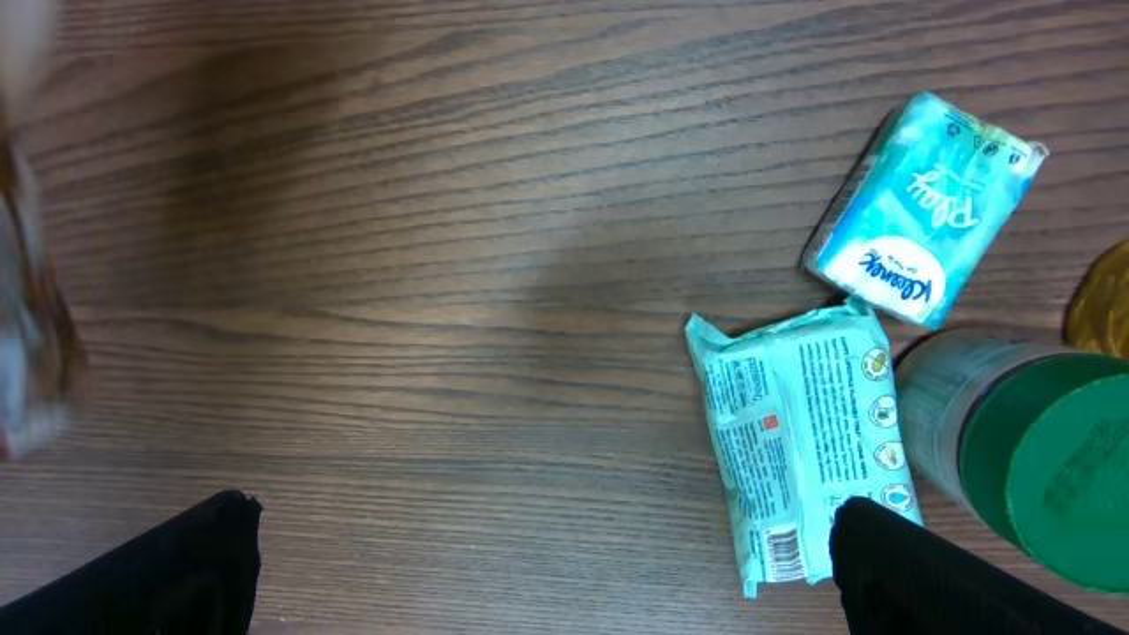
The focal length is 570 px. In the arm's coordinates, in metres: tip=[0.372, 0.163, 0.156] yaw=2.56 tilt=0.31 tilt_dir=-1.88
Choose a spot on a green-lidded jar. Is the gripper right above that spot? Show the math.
Green-lidded jar: pixel (1013, 406)
Where the gripper would land: (592, 346)
Gap right in the picture: about 0.128 m
Gap up in the picture: about -0.002 m
Picture right, in the arm's axes = (cos(yaw), sin(yaw)) = (cos(2.56), sin(2.56)) = (-0.836, 0.549)
Picture up, in the arm's axes = (-sin(yaw), cos(yaw)) = (-0.549, -0.836)
Move = gap right * picture right + gap up * picture up = 0.128 * (-0.836, 0.549) + (-0.002) * (-0.549, -0.836) = (-0.106, 0.072) m
Target = tip + move = (0.372, 0.163) + (-0.106, 0.072) = (0.266, 0.235) m
Length of the move = sqrt((-0.106)^2 + 0.072^2) = 0.128 m
Lined up (within 0.02 m)? 0.128 >= 0.02, so no
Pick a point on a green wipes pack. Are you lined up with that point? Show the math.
Green wipes pack: pixel (798, 380)
Where the gripper would land: (592, 346)
Gap right in the picture: about 0.080 m
Gap up in the picture: about -0.006 m
Picture right, in the arm's axes = (cos(yaw), sin(yaw)) = (cos(2.56), sin(2.56)) = (-0.836, 0.549)
Picture up, in the arm's axes = (-sin(yaw), cos(yaw)) = (-0.549, -0.836)
Move = gap right * picture right + gap up * picture up = 0.080 * (-0.836, 0.549) + (-0.006) * (-0.549, -0.836) = (-0.064, 0.049) m
Target = tip + move = (0.372, 0.163) + (-0.064, 0.049) = (0.308, 0.212) m
Length of the move = sqrt((-0.064)^2 + 0.049^2) = 0.081 m
Lined up (within 0.02 m)? 0.081 >= 0.02, so no
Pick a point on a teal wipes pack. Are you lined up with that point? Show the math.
Teal wipes pack: pixel (939, 182)
Where the gripper would land: (592, 346)
Gap right in the picture: about 0.127 m
Gap up in the picture: about 0.068 m
Picture right, in the arm's axes = (cos(yaw), sin(yaw)) = (cos(2.56), sin(2.56)) = (-0.836, 0.549)
Picture up, in the arm's axes = (-sin(yaw), cos(yaw)) = (-0.549, -0.836)
Move = gap right * picture right + gap up * picture up = 0.127 * (-0.836, 0.549) + 0.068 * (-0.549, -0.836) = (-0.144, 0.013) m
Target = tip + move = (0.372, 0.163) + (-0.144, 0.013) = (0.228, 0.176) m
Length of the move = sqrt((-0.144)^2 + 0.013^2) = 0.145 m
Lined up (within 0.02 m)? 0.145 >= 0.02, so no
